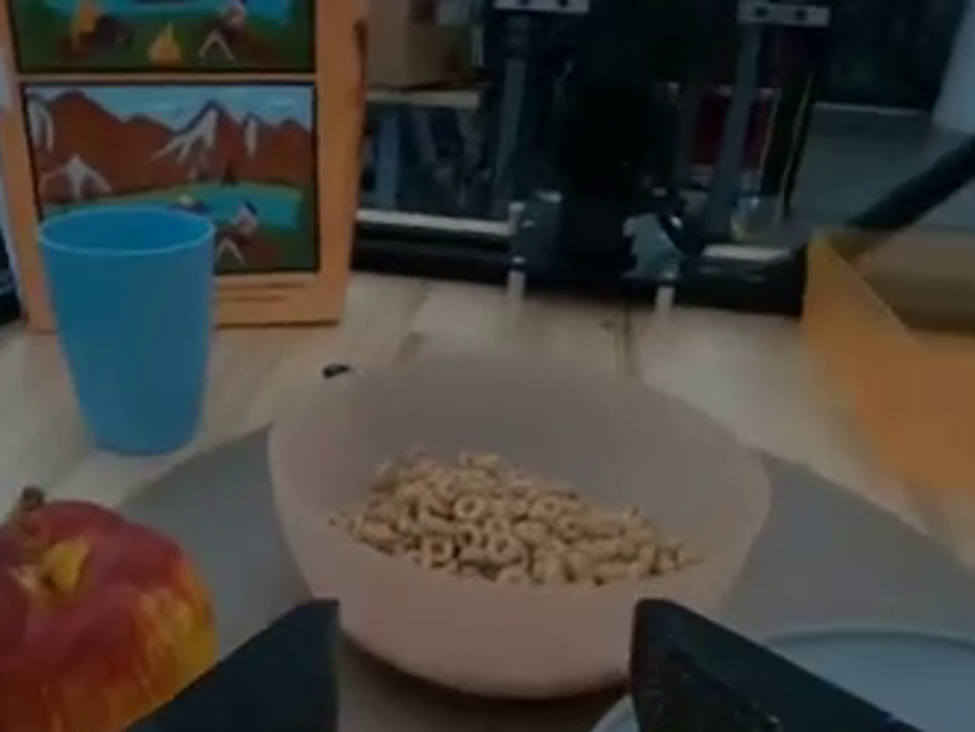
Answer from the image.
forward gap from the jaw tips along the gripper's axis to the bowl seen at (518, 533): 0.216m
the bowl seen at (518, 533) left-right relation to gripper: right
